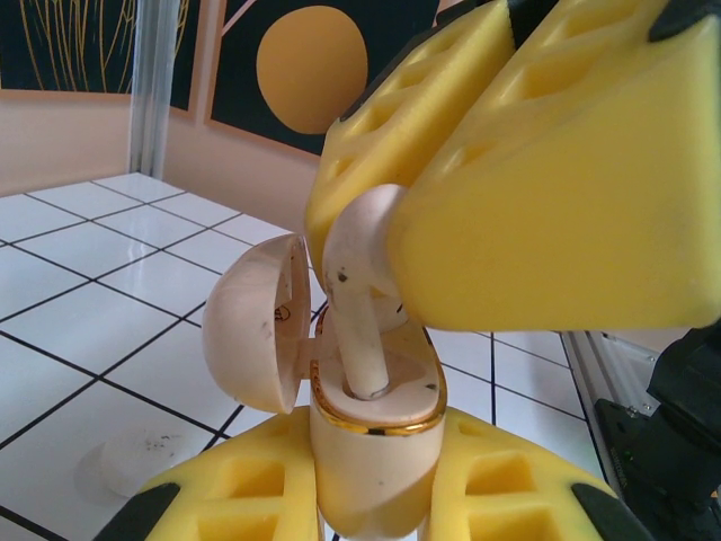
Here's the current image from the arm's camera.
Guess how far the charging case seen at (372, 434) is from the lens. Report lengths in millimeters. Just the number.
62
Which of these two is further from the camera: the point at (341, 452), the point at (621, 407)?
point at (621, 407)
What depth does the camera see the earbud seen at (363, 327) at? Report lengths in millimeters. Just the number.
65
